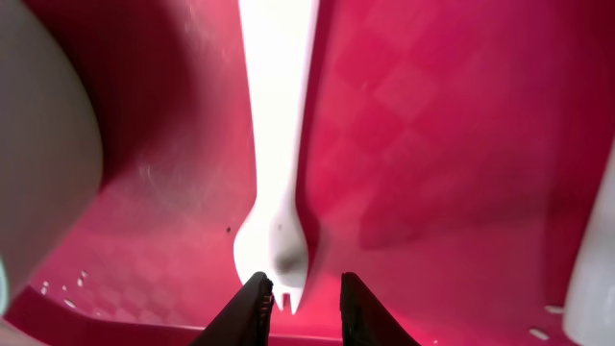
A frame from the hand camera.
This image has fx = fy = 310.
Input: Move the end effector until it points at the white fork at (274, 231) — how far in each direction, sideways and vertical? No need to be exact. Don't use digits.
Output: left by eleven millimetres, up by seven millimetres
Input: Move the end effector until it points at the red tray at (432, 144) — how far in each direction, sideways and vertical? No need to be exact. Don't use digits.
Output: right by thirty-five millimetres, up by forty-three millimetres
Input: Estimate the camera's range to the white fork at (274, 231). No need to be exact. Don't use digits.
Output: one hundred nine millimetres
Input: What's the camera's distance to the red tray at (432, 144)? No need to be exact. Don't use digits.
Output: eighty-four millimetres
